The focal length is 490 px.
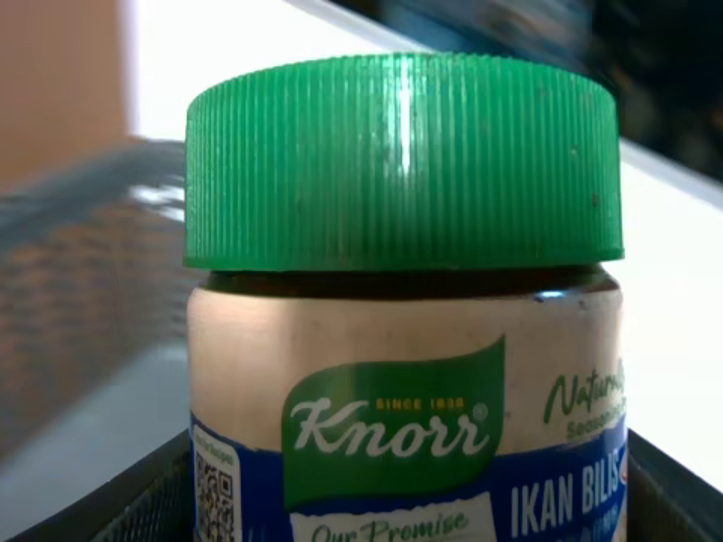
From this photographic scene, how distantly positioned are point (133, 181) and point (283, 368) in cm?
41.8

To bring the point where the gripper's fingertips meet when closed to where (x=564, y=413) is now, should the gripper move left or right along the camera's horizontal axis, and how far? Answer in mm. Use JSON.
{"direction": "right", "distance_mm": 19}

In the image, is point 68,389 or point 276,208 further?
point 68,389

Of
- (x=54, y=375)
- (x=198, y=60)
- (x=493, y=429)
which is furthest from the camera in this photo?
(x=198, y=60)

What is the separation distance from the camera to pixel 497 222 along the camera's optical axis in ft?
0.194

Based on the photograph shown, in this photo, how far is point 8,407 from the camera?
1.394 ft

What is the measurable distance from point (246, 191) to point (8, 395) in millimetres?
458

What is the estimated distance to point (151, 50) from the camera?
63.8 cm

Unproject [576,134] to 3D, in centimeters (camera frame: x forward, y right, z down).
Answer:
(6.3, 2.9, -1.8)

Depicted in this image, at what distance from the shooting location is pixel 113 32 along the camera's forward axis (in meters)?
0.595

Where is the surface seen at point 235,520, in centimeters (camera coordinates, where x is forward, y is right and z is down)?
(6.5, -1.6, 3.2)

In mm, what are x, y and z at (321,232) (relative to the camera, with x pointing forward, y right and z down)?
(61, -5, -5)

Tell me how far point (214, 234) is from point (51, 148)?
0.637m

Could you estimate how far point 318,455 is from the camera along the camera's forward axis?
0.196 feet

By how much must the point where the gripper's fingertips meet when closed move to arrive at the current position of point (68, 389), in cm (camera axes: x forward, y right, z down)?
(38.4, -28.0, 7.7)

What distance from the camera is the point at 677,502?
0.198 ft

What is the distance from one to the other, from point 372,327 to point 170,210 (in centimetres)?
45.5

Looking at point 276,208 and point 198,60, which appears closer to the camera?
point 276,208

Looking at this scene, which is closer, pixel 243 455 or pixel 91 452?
pixel 243 455

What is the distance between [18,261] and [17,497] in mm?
218

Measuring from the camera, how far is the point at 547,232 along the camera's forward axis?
0.200 ft

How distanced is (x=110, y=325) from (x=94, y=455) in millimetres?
121

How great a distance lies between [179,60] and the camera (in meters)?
0.629

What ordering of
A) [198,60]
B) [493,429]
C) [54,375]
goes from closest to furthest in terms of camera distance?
[493,429], [54,375], [198,60]

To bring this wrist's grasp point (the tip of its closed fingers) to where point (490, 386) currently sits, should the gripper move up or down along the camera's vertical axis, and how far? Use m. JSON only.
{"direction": "up", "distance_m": 0.020}

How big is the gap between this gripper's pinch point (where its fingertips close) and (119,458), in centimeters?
47.5

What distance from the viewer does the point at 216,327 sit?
6.7cm
